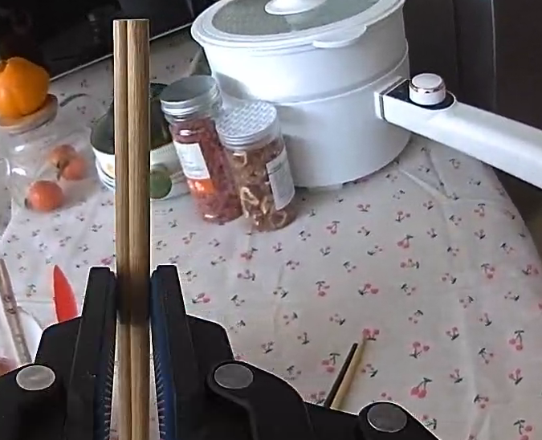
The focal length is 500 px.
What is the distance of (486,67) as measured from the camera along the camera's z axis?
604 millimetres

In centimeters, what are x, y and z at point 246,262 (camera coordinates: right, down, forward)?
(-2.2, 4.0, 47.5)

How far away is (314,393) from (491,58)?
47.9 centimetres

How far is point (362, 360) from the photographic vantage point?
0.37 m

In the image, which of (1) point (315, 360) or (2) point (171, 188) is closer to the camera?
(1) point (315, 360)

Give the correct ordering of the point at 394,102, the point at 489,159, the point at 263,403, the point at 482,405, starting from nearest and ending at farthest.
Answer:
the point at 263,403 → the point at 482,405 → the point at 489,159 → the point at 394,102

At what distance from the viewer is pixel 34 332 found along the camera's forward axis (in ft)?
1.40

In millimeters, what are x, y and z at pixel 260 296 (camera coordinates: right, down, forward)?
(-8, 68, 438)

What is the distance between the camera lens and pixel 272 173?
457 millimetres

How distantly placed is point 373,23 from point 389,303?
0.24 meters

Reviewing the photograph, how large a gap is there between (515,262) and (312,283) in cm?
18.7

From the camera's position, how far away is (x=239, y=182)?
47.3 centimetres

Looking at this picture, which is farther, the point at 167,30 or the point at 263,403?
the point at 167,30

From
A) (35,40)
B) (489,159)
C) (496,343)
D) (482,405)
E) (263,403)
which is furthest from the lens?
(35,40)

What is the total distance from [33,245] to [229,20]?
34.6 cm

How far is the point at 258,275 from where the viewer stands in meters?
0.46

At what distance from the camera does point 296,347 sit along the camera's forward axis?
15.45 inches

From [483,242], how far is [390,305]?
11.2 centimetres

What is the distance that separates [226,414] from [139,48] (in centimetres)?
8.2

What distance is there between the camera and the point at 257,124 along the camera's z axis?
0.44 metres

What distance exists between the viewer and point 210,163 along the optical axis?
47.8cm

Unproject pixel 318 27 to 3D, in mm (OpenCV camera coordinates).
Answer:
(48, -167, 417)

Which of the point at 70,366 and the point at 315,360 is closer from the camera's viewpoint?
the point at 70,366
